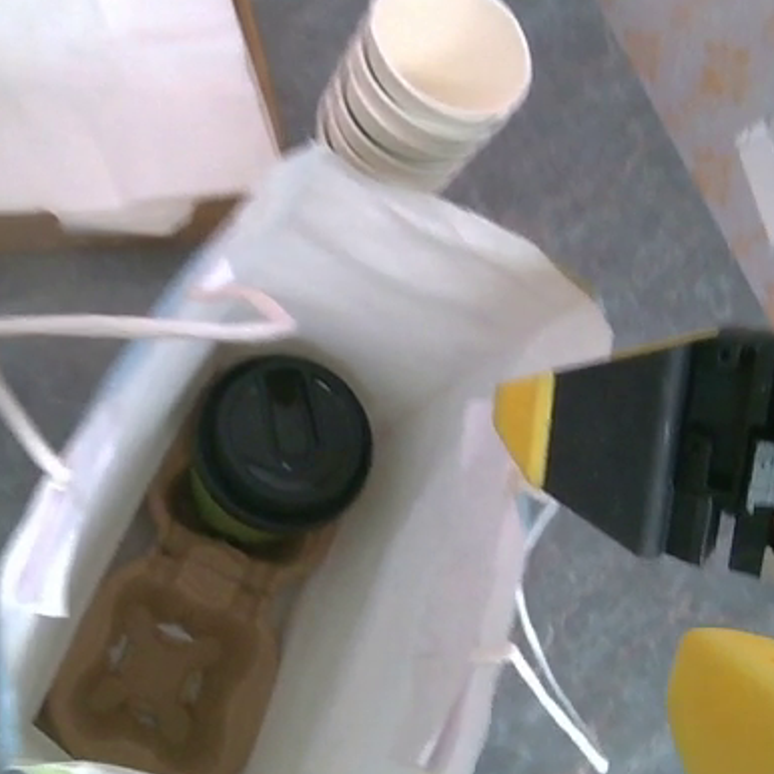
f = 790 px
> In standard image pixel coordinates, would the check x(the brown cardboard carrier seen at (145, 672)) > x(the takeout coffee seen at (281, 448)) pass?
(a) yes
(b) no
b
> If I want to set a napkin beside the takeout coffee seen at (281, 448) on the side away from the brown cardboard carrier seen at (145, 672), which side of the takeout coffee seen at (281, 448) is that in the image, right or left?
(a) left
(b) right
b
